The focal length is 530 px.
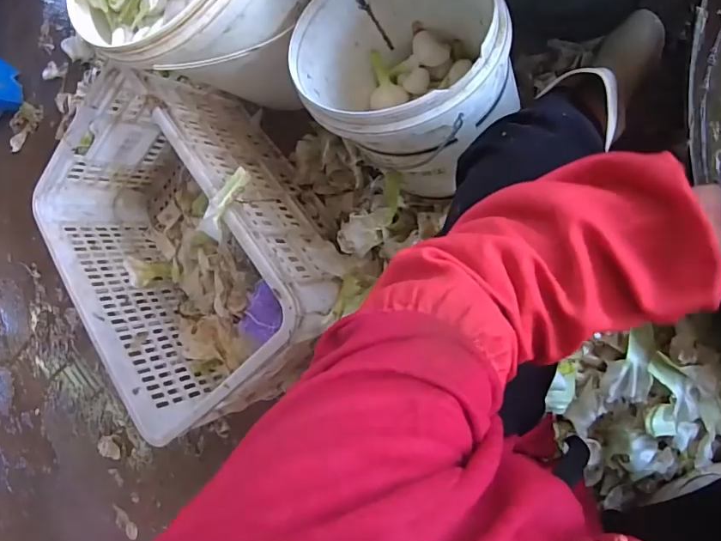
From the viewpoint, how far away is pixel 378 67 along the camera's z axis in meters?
0.740

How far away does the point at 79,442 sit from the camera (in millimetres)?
1297

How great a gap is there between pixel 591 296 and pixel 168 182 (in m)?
0.979

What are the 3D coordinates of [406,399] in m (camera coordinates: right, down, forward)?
(0.020, 0.052, 0.213)

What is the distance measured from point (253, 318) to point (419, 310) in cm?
52.5

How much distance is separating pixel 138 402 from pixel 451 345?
0.661 metres

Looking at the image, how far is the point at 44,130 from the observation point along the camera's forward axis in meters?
1.325

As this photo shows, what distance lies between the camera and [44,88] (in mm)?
1300

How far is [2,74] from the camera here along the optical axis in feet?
4.339

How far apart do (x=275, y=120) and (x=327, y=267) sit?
38.3cm

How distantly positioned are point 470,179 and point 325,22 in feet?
1.264

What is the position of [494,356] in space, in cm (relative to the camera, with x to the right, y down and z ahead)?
(7.2, 4.6, 27.3)

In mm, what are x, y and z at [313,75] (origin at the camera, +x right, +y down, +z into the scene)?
(-54, -248, 645)

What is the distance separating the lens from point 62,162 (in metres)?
0.815

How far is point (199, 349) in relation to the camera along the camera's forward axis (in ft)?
2.959

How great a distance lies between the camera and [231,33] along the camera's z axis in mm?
598

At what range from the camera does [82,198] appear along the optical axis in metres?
0.925
